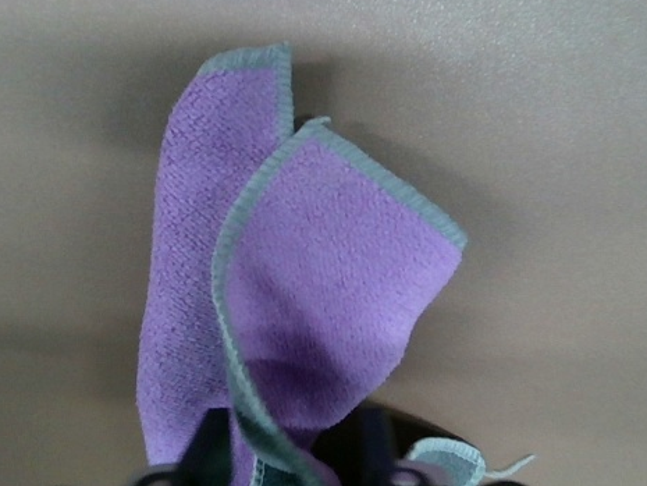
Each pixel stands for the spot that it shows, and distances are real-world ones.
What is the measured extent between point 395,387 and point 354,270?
0.067 m

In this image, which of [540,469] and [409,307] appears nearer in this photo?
[409,307]

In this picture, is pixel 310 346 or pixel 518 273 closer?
pixel 310 346

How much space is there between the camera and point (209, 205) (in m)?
0.152

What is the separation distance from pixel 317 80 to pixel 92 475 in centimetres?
18.2

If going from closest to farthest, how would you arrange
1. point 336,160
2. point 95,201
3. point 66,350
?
point 336,160, point 95,201, point 66,350

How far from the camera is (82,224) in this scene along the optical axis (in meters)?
0.183

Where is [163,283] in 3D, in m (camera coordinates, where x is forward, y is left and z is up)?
(0.158, 0.047, -0.012)

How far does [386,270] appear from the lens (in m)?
0.156

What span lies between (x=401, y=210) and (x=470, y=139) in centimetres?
3.6

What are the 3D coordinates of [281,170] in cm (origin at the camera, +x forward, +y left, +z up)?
(15.2, 1.2, 2.0)

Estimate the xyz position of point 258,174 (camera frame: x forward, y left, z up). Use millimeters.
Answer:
(152, 18, 19)

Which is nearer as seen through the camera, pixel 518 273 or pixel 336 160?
pixel 336 160

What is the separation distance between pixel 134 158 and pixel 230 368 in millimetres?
78

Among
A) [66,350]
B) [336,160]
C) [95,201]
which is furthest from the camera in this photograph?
[66,350]

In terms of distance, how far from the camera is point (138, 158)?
0.572 feet

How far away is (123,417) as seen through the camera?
211 mm

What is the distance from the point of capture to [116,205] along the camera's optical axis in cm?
18.0

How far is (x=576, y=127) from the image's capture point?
165mm

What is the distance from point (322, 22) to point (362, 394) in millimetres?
112

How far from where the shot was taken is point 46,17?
0.526 feet

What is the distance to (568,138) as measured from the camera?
0.546 ft
